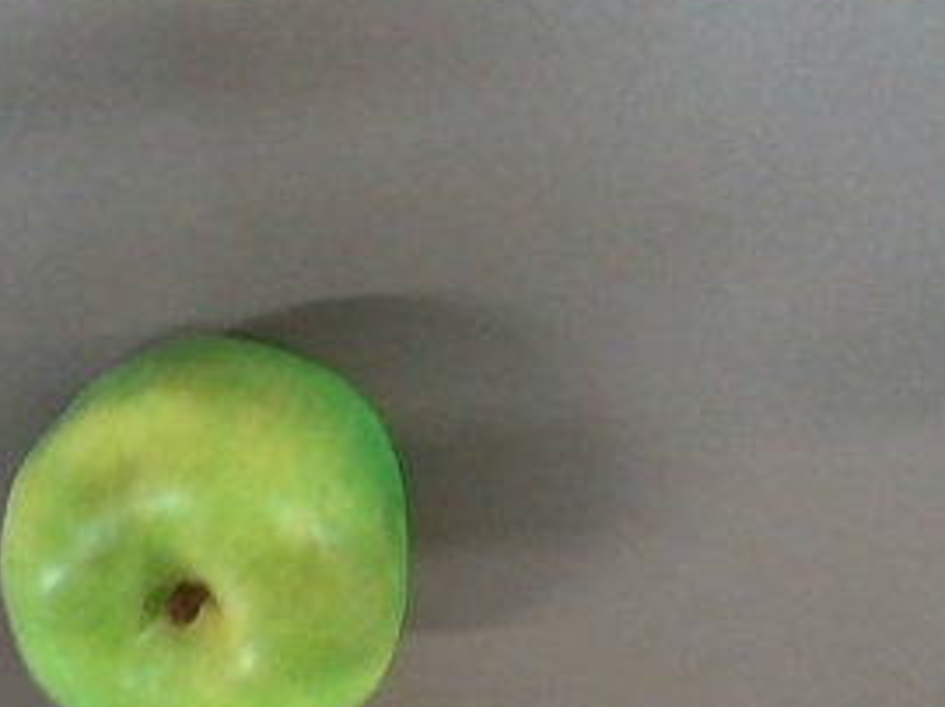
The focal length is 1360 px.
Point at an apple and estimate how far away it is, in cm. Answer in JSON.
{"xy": [204, 551], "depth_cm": 23.9}
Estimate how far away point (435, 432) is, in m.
0.297
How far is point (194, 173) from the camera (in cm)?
28.5
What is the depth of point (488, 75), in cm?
27.0
